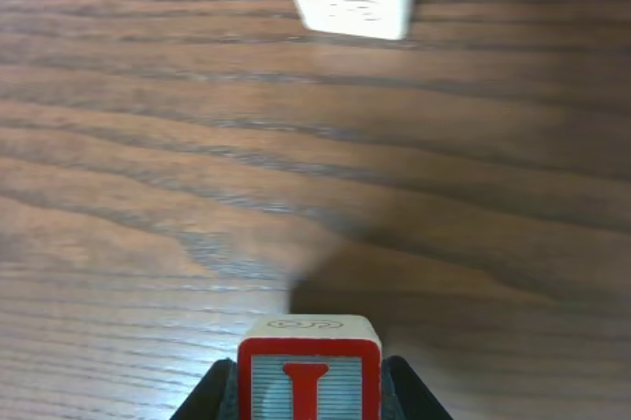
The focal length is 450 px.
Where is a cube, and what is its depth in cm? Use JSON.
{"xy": [309, 356], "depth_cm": 7.9}
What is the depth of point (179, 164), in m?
0.143
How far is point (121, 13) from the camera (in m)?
0.150
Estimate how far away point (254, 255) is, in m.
0.137
